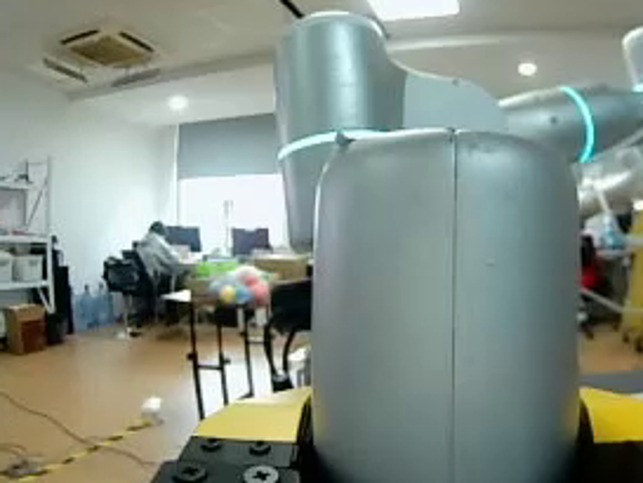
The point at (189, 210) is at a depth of 5.71 m.
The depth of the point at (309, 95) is 0.38 m.
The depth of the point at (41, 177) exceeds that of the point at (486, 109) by 4.07 m.
